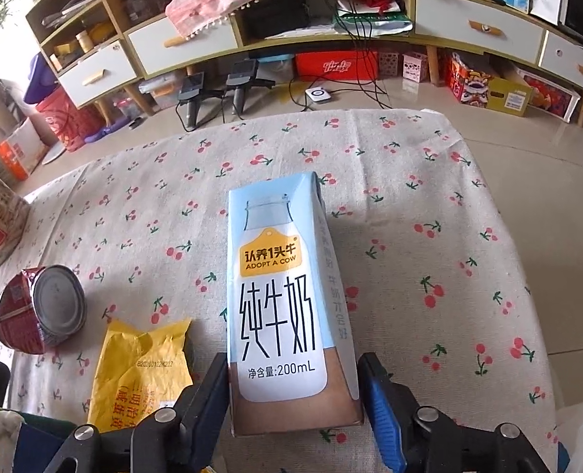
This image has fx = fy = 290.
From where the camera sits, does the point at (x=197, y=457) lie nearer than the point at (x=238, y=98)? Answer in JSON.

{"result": true}

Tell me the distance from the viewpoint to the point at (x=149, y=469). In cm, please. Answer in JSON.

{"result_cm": 4.5}

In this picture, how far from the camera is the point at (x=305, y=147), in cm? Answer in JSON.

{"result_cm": 21.5}

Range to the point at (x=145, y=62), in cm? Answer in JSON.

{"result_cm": 81.7}

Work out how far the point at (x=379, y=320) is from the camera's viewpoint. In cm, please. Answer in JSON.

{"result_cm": 13.4}

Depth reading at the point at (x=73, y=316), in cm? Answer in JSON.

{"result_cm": 15.9}

